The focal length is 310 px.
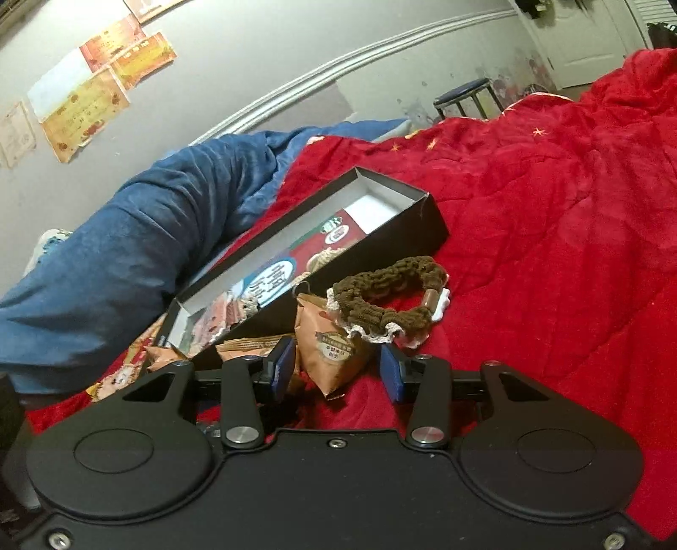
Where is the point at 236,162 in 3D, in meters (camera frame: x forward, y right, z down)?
(0.787, -0.269, -0.278)

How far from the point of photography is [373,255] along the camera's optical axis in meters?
0.21

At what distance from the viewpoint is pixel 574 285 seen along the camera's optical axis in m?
0.11

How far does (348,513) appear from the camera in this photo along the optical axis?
0.04 m

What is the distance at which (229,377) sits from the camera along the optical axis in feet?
0.27

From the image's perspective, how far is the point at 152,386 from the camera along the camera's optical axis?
7.2cm

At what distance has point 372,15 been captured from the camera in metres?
1.28

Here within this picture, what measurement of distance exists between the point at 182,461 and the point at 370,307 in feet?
0.38

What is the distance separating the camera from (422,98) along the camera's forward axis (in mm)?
1456

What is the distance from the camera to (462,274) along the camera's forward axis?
185mm

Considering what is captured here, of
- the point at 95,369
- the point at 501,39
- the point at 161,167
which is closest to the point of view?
the point at 95,369

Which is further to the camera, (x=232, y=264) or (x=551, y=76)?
(x=551, y=76)

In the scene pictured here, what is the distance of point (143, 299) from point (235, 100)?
0.93 metres

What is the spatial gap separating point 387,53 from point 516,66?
4.131ft

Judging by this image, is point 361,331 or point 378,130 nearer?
point 361,331

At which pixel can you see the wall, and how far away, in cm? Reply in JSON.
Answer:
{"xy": [262, 55], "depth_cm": 112.5}

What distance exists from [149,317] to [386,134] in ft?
2.19

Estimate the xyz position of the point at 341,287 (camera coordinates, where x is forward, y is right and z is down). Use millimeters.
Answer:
(161, 2, 11)
